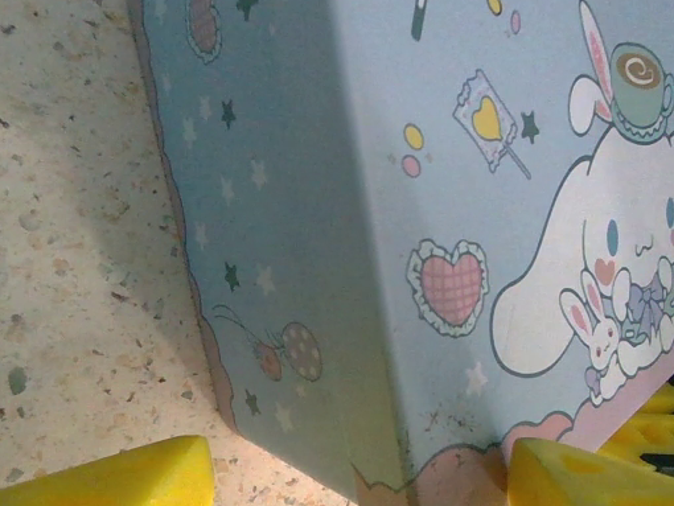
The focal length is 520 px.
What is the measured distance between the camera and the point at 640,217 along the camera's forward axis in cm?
12.0

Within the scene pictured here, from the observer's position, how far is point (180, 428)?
5.11 inches

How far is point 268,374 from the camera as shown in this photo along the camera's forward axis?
10.7cm

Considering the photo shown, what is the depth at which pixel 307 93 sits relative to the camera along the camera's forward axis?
0.076 meters

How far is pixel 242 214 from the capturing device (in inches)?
3.93

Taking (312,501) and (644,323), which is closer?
(644,323)

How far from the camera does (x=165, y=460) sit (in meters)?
0.078

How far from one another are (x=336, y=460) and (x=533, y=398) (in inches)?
1.53

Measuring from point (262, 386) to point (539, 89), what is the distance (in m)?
0.081

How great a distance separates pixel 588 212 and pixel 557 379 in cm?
3.5

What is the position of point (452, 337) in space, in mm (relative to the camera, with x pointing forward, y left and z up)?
(81, -18, -13)

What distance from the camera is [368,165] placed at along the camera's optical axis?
0.071 meters

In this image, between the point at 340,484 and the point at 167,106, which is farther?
the point at 167,106

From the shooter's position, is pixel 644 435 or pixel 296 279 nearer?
pixel 296 279

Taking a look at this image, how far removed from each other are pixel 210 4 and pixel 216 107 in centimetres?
1.7

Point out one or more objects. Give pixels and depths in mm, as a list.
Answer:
- tin (457,157): 81 mm

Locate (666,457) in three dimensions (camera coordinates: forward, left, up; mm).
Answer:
(146, -98, -61)

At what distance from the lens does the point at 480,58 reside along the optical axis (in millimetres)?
84
